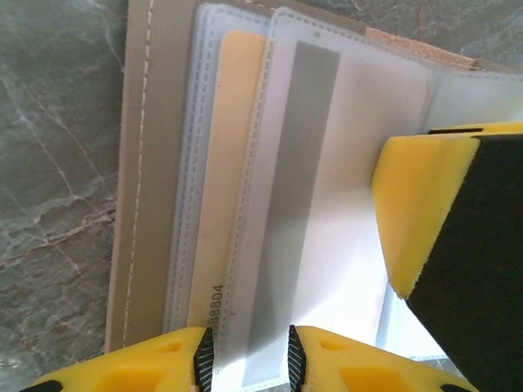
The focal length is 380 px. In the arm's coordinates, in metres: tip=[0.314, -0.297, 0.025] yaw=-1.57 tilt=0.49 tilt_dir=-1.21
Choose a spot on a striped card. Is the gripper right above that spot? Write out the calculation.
Striped card: at (302, 184)
Going straight down, the gripper lands at: (235, 324)
Offset right in the image ≈ 0.019 m
Offset up in the image ≈ 0.038 m
Image right, in the arm's axes = (cos(yaw), sin(yaw)) = (cos(-1.57), sin(-1.57)) = (0.001, -1.000)
Image up, in the arm's axes = (-sin(yaw), cos(yaw)) = (1.000, 0.001)
Move = offset right × image right + offset up × image up = 0.019 × (0.001, -1.000) + 0.038 × (1.000, 0.001) = (0.038, -0.019) m
Target = tip + move = (0.314, -0.297) + (0.038, -0.019) = (0.352, -0.316) m
Length of the move = √(0.038² + (-0.019)²) = 0.042 m
Lined up (within 0.02 m)? 0.042 ≥ 0.02, so no
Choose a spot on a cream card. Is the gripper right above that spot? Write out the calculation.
Cream card: at (230, 164)
Going straight down, the gripper lands at: (235, 324)
Offset right in the image ≈ 0.000 m
Offset up in the image ≈ 0.044 m
Image right, in the arm's axes = (cos(yaw), sin(yaw)) = (cos(-1.57), sin(-1.57)) = (0.001, -1.000)
Image up, in the arm's axes = (-sin(yaw), cos(yaw)) = (1.000, 0.001)
Move = offset right × image right + offset up × image up = 0.000 × (0.001, -1.000) + 0.044 × (1.000, 0.001) = (0.044, 0.000) m
Target = tip + move = (0.314, -0.297) + (0.044, 0.000) = (0.358, -0.297) m
Length of the move = √(0.044² + 0.000²) = 0.044 m
Lined up (within 0.02 m)? 0.044 ≥ 0.02, so no
